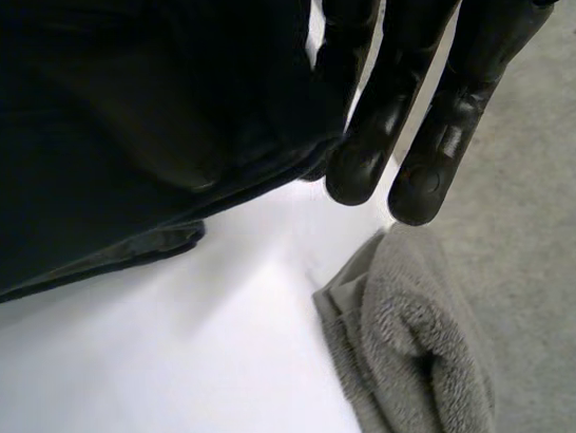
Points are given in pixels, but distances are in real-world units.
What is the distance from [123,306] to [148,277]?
0.02 metres

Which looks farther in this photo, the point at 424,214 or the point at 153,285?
the point at 153,285

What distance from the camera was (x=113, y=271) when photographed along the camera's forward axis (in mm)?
166

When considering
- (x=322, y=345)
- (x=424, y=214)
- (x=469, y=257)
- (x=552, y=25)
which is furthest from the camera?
(x=469, y=257)

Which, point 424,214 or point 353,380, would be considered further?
point 353,380

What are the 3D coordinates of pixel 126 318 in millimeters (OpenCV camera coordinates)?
(-63, 40, 163)

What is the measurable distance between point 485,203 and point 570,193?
0.10m

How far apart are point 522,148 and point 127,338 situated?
0.56m

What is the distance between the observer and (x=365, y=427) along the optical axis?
26.5 centimetres

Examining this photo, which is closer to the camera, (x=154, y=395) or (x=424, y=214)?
(x=424, y=214)

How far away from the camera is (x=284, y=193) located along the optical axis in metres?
0.30

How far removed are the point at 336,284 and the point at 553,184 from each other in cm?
43.0

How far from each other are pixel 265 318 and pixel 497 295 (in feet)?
1.72

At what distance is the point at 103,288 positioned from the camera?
16.0cm

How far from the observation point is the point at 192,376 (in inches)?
7.01

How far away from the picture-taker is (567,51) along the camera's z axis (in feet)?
1.64

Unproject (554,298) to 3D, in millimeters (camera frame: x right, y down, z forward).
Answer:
(387, 119, 599)

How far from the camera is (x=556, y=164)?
21.39 inches

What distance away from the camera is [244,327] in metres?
0.21

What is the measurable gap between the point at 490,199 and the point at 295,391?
0.47 m

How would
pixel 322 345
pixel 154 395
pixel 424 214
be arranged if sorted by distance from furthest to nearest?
pixel 322 345
pixel 154 395
pixel 424 214

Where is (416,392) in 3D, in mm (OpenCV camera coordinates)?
(73, 100, 235)

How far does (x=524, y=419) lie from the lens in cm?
67.8
